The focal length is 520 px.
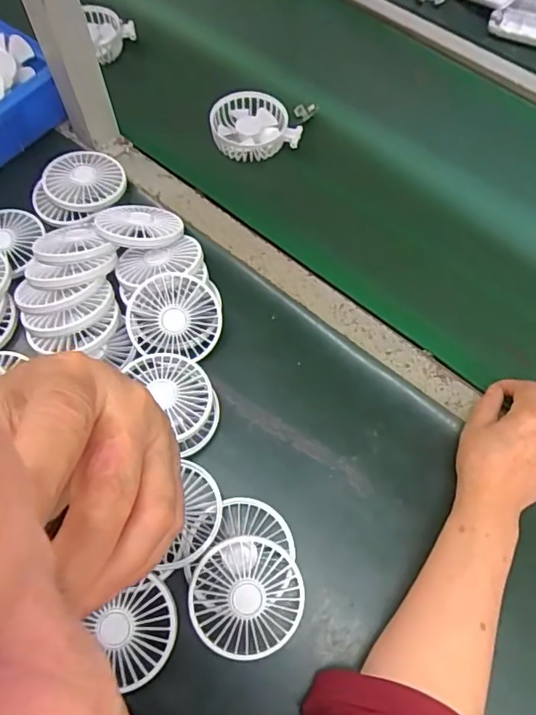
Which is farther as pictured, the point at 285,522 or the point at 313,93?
the point at 313,93

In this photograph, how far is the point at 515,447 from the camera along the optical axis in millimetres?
415

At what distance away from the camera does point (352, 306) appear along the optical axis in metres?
0.534

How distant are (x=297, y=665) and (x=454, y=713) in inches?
4.70

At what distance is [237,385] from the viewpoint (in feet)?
1.665

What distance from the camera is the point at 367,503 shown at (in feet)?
1.478

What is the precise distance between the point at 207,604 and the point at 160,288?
0.920 feet

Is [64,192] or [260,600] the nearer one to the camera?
[260,600]

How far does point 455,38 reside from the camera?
0.722m

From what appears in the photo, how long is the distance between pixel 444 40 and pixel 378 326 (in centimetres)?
47.8

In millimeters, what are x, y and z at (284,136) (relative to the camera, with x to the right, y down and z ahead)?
(19, -257, 607)

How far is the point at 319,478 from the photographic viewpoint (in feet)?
1.510

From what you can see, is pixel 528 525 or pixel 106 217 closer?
pixel 528 525

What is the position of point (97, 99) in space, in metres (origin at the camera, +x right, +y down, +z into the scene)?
(-0.193, -0.293, 0.591)

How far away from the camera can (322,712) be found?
1.168 ft

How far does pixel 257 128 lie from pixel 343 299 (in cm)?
25.4

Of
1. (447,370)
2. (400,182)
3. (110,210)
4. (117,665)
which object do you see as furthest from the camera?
(400,182)

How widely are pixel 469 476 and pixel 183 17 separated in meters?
0.771

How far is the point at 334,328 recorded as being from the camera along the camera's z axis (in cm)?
52.4

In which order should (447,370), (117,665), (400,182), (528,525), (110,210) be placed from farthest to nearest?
(400,182) > (110,210) > (447,370) > (528,525) > (117,665)

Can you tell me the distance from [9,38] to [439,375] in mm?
619

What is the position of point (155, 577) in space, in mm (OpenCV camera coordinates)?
(-90, 174, 413)

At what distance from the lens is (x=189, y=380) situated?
47.9 cm
